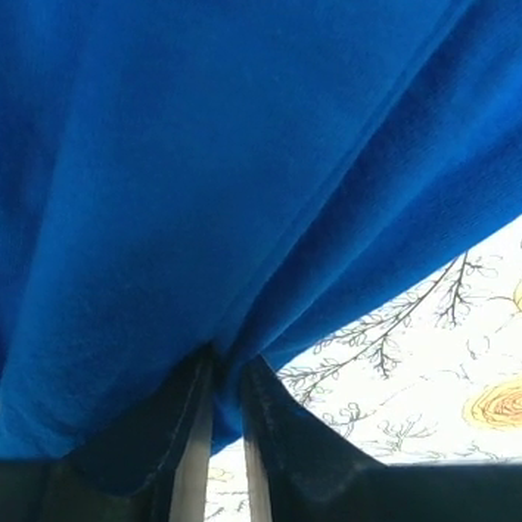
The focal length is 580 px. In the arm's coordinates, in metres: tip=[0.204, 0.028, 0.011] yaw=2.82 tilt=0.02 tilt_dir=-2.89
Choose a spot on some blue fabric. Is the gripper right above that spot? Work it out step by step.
Blue fabric: at (72, 159)
Where the gripper would land: (224, 361)
Gap right in the picture ≈ -0.028 m
Gap up in the picture ≈ 0.060 m
Picture right, in the arm's axes = (cos(yaw), sin(yaw)) = (cos(2.82), sin(2.82)) = (-0.949, 0.316)
Picture up, in the arm's axes = (-sin(yaw), cos(yaw)) = (-0.316, -0.949)
Move = gap right · picture right + gap up · picture up = -0.028 · (-0.949, 0.316) + 0.060 · (-0.316, -0.949) = (0.008, -0.066) m
New position = tip + move = (0.204, 0.028) + (0.008, -0.066) = (0.212, -0.038) m
Distance to move = √(0.008² + (-0.066)²) = 0.066 m
Lined up (within 0.02 m)? 0.066 ≥ 0.02, so no
